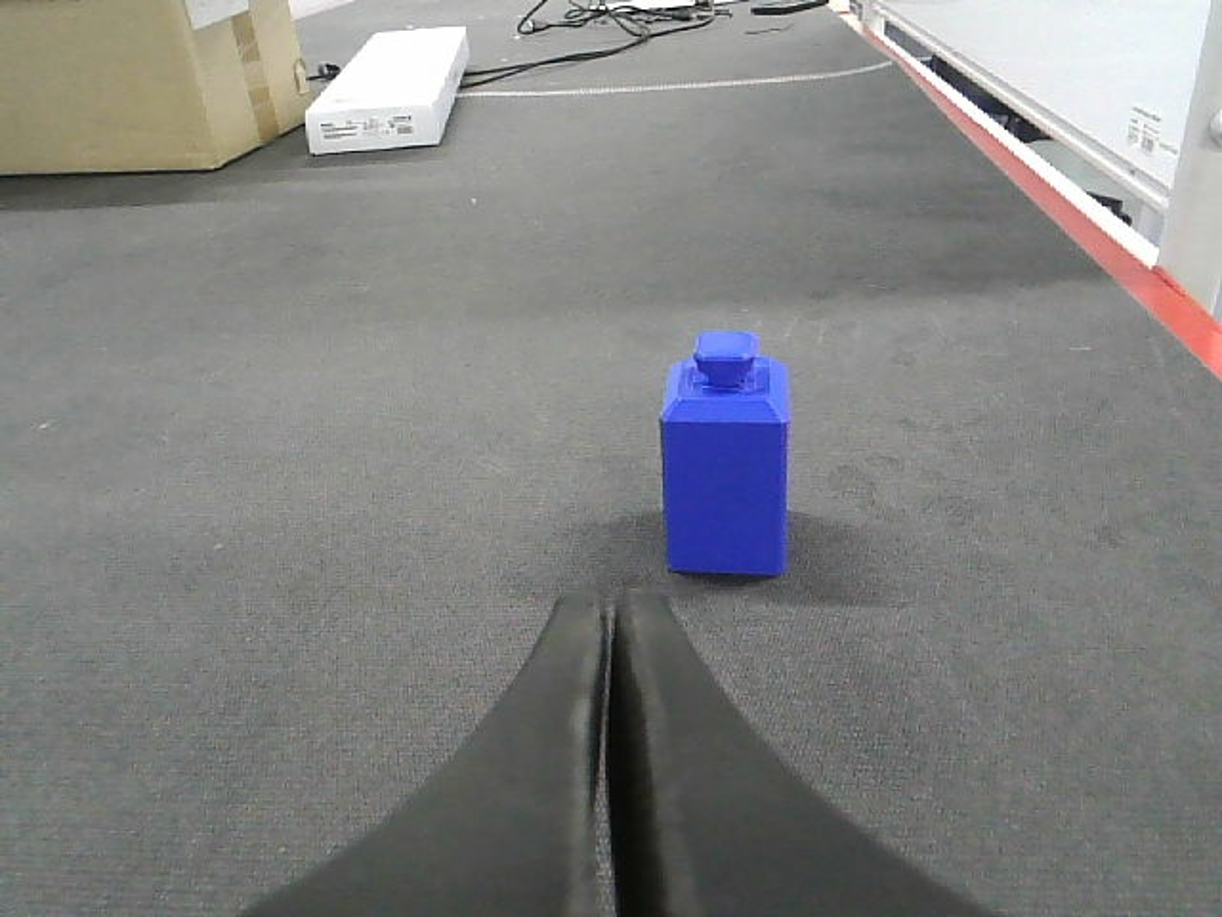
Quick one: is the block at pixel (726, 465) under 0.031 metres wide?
No.
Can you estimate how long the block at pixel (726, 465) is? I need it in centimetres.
At full length, the block at pixel (726, 465) measures close to 9.3 centimetres.
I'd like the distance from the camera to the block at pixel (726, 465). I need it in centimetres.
Seen from the camera, the block at pixel (726, 465) lies at a depth of 34.0 centimetres.
